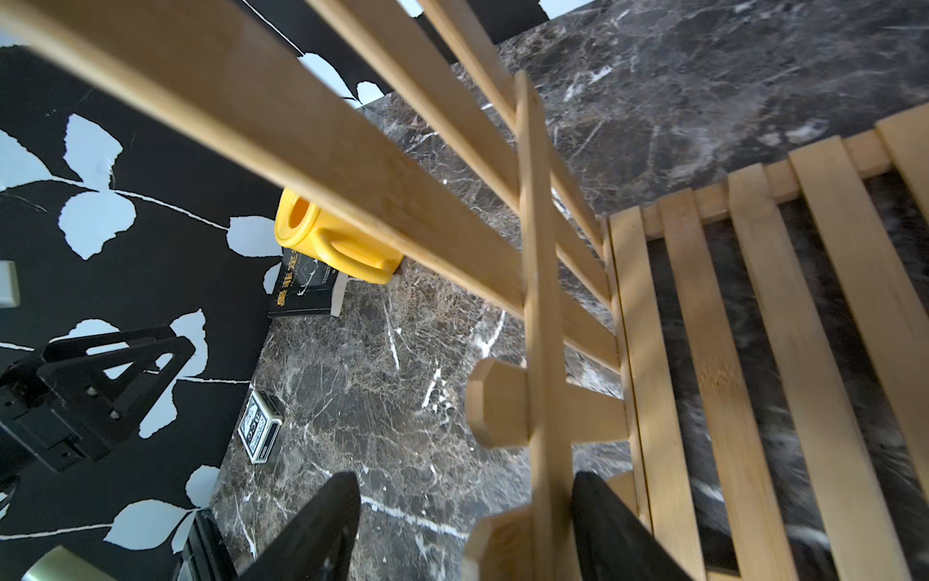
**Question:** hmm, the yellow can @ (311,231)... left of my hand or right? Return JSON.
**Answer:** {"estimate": "left"}

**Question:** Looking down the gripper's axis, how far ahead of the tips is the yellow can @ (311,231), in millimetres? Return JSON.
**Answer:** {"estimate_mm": 248}

